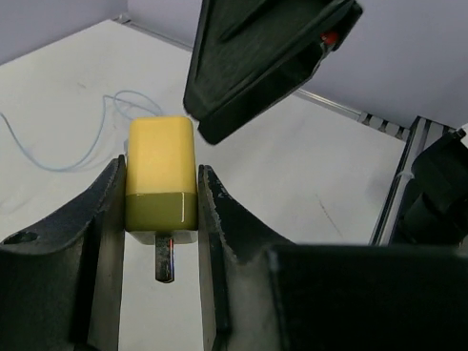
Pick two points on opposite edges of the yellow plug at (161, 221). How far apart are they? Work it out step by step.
True size ≈ 6.0 cm
Edges: (161, 117), (161, 280)
Size in pixels = 280 - 117 = 163 px
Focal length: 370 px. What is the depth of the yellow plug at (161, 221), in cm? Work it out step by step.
Depth = focal length × true size / size in pixels = 370 × 6.0 / 163 = 13.6 cm
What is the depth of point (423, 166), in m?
0.412
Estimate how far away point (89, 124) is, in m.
0.608
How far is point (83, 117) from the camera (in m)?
0.619
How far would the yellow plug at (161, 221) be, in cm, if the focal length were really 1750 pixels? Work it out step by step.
Depth = focal length × true size / size in pixels = 1750 × 6.0 / 163 = 64.4 cm
